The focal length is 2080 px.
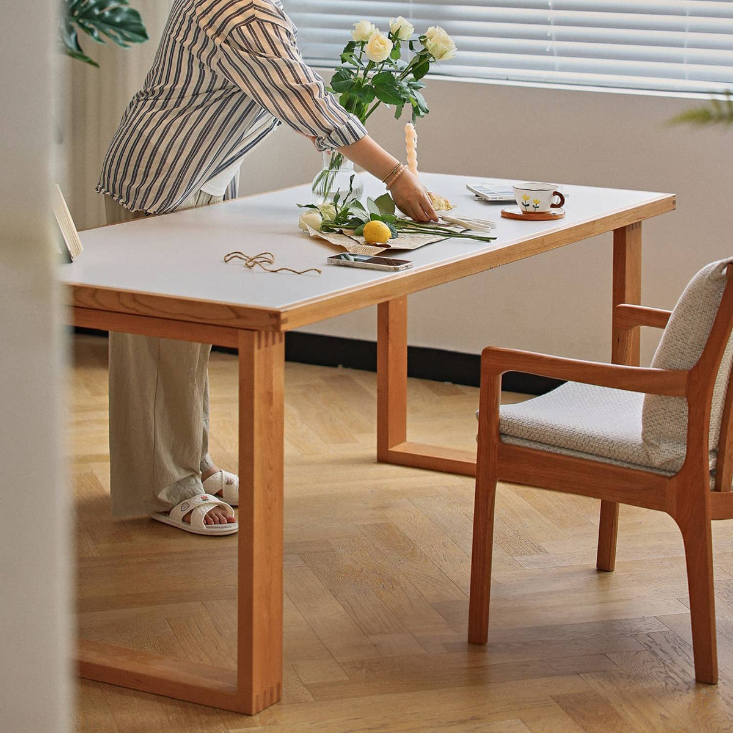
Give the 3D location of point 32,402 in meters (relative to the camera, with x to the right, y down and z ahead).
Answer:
(-0.10, 0.01, 0.61)

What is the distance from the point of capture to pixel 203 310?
314 centimetres

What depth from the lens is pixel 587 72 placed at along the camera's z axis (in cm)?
694

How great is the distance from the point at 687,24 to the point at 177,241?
3.07m

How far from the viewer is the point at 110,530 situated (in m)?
4.86

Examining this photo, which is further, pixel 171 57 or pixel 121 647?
pixel 171 57

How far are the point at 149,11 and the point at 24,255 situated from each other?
684cm

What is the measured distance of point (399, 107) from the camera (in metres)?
4.75

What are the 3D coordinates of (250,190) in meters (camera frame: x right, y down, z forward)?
(-0.44, -0.67, 7.90)

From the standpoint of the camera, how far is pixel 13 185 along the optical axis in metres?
0.59

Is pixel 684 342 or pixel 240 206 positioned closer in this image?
pixel 684 342

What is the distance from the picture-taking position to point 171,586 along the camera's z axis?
432 centimetres

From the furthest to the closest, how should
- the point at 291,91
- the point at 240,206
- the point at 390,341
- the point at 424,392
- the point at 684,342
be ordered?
the point at 424,392 → the point at 390,341 → the point at 240,206 → the point at 291,91 → the point at 684,342

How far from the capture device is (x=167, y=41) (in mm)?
4451

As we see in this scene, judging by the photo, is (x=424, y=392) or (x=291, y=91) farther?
(x=424, y=392)

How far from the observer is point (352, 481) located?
5.57 m

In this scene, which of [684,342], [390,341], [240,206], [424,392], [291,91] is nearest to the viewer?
[684,342]

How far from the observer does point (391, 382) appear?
5866 mm

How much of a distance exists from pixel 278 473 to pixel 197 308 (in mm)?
332

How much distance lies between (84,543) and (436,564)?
2.65 ft

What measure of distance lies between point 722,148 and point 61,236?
145 inches

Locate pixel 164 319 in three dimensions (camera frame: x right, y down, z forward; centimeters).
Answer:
(-32, -7, 324)

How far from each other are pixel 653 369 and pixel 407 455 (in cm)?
244
